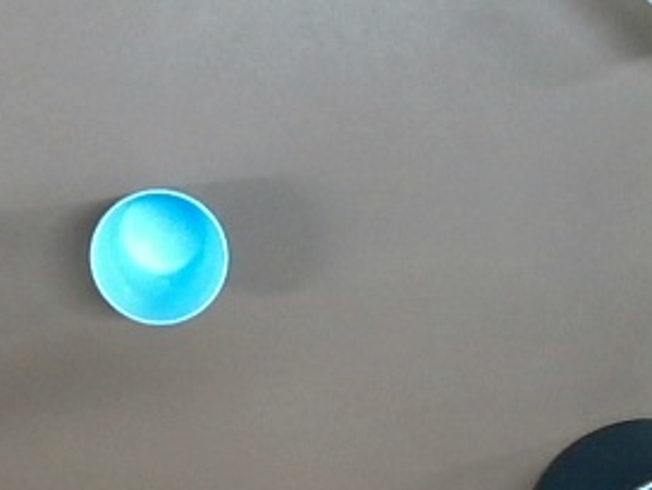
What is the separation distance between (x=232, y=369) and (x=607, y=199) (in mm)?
265

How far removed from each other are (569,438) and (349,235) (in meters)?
0.208

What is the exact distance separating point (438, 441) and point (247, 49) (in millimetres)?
290

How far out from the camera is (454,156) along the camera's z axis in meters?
0.606

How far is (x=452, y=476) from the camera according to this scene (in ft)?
2.130

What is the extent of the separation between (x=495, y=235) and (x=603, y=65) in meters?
0.124

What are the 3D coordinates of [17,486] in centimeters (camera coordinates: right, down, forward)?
(-20.9, 16.5, 60.5)

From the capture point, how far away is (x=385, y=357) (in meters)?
0.626

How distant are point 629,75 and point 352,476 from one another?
0.315 m

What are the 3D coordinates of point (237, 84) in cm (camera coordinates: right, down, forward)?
(-5.6, -10.0, 57.7)

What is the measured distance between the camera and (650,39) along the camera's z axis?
60.9 cm

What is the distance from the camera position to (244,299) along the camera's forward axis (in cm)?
60.4

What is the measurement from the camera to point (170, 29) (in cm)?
56.4

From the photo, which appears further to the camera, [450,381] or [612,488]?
[450,381]

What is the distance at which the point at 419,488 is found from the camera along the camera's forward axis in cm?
64.7

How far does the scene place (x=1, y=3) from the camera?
1.785ft

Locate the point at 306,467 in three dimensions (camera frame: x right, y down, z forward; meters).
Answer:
(-0.014, 0.151, 0.633)

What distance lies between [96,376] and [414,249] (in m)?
0.224

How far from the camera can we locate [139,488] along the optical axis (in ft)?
2.028

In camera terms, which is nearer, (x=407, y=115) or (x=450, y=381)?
(x=407, y=115)
